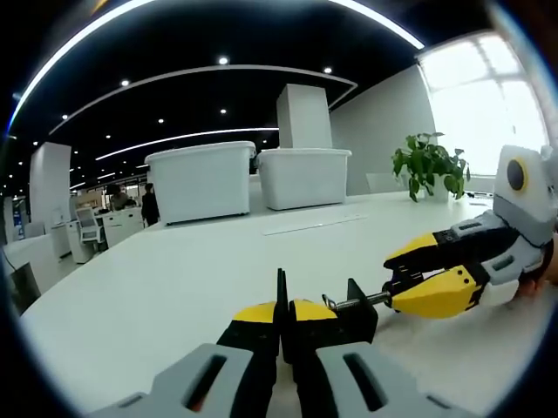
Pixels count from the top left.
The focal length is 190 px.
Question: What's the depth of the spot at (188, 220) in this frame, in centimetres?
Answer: Roughly 66.1 centimetres.

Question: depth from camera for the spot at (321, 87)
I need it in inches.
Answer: Around 120.7 inches.

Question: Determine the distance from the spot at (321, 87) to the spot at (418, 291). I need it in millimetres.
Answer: Approximately 4004 millimetres.

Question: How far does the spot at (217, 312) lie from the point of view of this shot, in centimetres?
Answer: I'd say 14.5 centimetres.

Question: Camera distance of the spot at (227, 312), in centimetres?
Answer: The spot at (227, 312) sits about 14.6 centimetres away.

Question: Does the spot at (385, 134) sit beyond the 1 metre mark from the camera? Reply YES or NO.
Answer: YES

